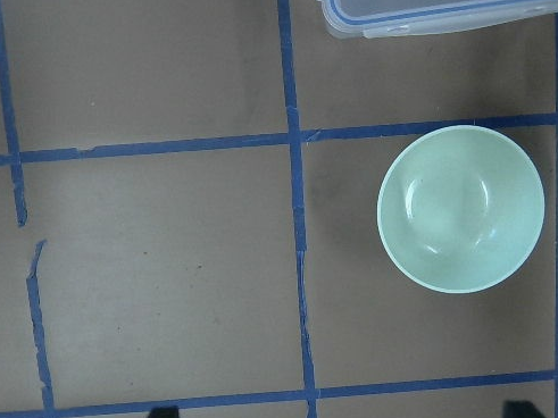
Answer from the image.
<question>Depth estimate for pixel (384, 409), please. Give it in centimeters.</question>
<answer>About 49.5 cm.</answer>
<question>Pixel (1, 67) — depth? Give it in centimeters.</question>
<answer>About 46.5 cm.</answer>
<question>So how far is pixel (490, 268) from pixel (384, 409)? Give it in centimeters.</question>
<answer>About 17.1 cm.</answer>
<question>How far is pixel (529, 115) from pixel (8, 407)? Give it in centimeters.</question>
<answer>About 54.8 cm.</answer>
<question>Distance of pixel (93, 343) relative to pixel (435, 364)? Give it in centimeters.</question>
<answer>About 32.0 cm.</answer>
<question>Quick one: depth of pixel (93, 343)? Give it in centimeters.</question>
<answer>About 49.2 cm.</answer>
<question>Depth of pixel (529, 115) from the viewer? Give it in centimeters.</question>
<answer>About 46.2 cm.</answer>
